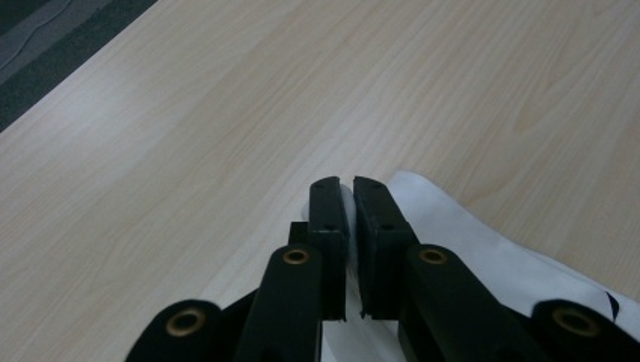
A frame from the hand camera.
Estimate the camera's range to point column 343, row 103. Answer in inches. 10.7
depth of point column 446, row 249
Answer in inches. 2.8
Which of point column 240, row 251 or point column 52, row 52 is the shorter distance from the camera? point column 240, row 251
How much distance separates the camera from point column 40, row 29 (inches)? 47.2
Point column 52, row 52 is how far from point column 500, row 230 (inches)? 59.4
Could you estimate how far point column 257, row 199 is from the camera (inches)? 9.7
Find the distance between point column 500, row 230 and the camera. Answer in inches. 9.0
